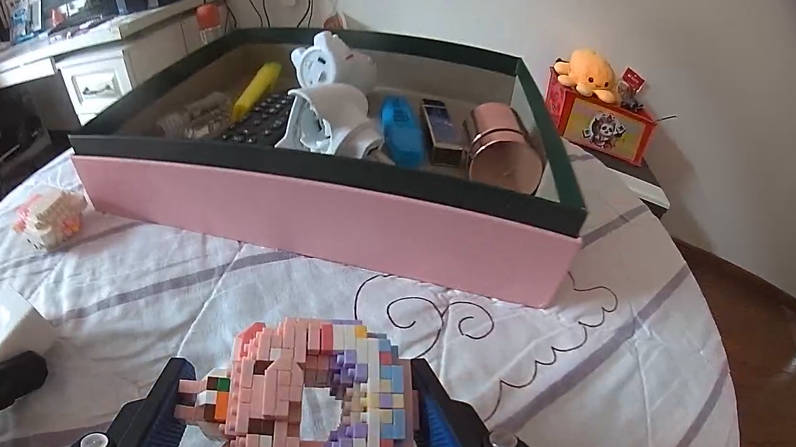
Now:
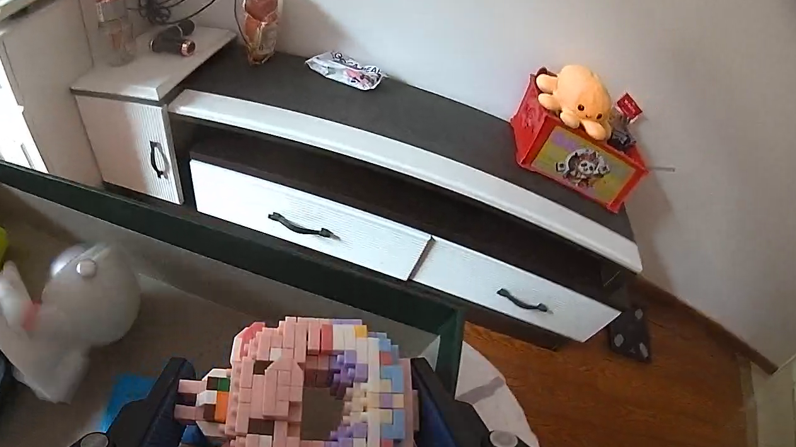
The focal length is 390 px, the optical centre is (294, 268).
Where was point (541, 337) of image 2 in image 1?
hidden
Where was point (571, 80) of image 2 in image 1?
[578, 60]
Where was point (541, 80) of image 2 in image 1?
[557, 66]
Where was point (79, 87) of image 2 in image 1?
hidden
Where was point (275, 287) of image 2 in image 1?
[448, 66]
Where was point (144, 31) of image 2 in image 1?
hidden
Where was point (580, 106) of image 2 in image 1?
[590, 78]
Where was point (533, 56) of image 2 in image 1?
[549, 51]
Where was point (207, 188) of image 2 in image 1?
hidden
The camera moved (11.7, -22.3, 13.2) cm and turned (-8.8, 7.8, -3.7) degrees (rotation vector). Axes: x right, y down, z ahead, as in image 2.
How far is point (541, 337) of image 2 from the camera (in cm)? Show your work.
Same point in image 1: hidden, so can't triangulate
Estimated depth ≈ 93.6 cm
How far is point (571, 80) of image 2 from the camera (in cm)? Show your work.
Same point in image 1: (578, 60)
Lens distortion: too large to triangulate
Estimated depth ≈ 59.7 cm
